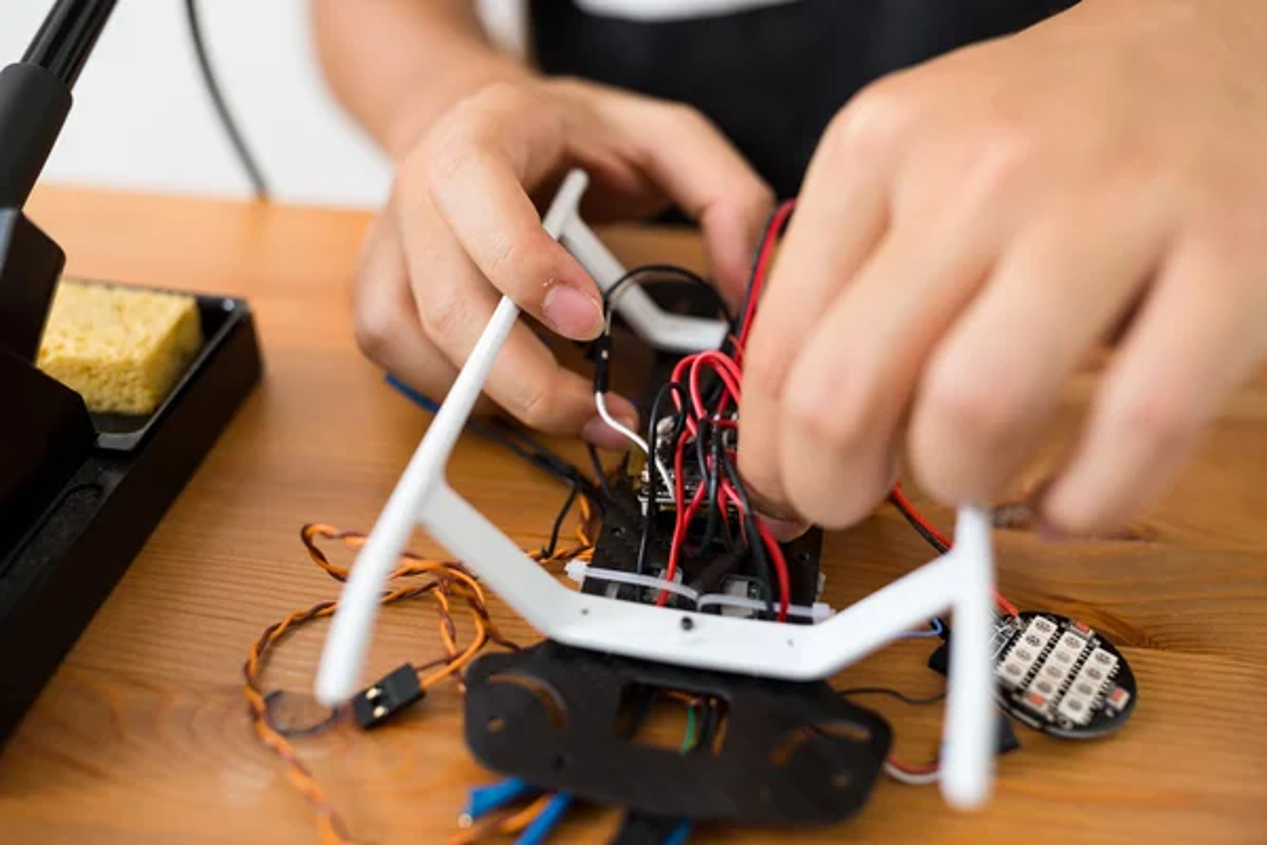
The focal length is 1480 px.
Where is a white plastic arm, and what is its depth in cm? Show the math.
Pixel: (653, 622)
Endpoints: (387, 514), (989, 679)
Size in pixels = √((989 − 387)² + (679 − 514)²) = 624 px
True size ≈ 13.6 cm
Distance = focal length × true size / size in pixels = 1480 × 13.6 / 624 = 32.3 cm
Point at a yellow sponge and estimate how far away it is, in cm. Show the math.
Pixel: (119, 343)
Endpoints: (43, 341), (201, 345)
Size in pixels = √((201 − 43)² + (345 − 341)²) = 158 px
True size ≈ 4.3 cm
Distance = focal length × true size / size in pixels = 1480 × 4.3 / 158 = 40.3 cm
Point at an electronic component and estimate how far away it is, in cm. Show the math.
Pixel: (1056, 674)
Endpoints: (942, 645), (1132, 706)
Size in pixels = √((1132 − 942)² + (706 − 645)²) = 200 px
True size ≈ 4.6 cm
Distance = focal length × true size / size in pixels = 1480 × 4.6 / 200 = 34.0 cm
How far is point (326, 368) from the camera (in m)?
0.45
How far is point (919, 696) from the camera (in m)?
0.34
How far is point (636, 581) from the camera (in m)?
0.35
